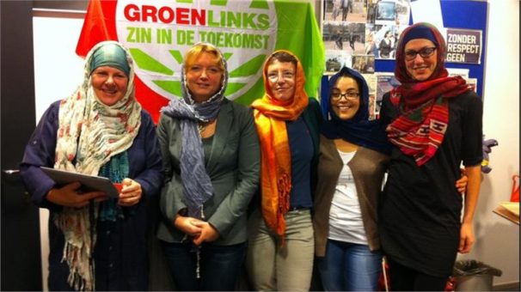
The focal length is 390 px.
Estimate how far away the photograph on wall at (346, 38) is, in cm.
207.8
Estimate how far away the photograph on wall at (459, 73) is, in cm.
229.9
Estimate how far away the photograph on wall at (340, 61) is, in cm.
209.0
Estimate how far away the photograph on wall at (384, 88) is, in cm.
218.0
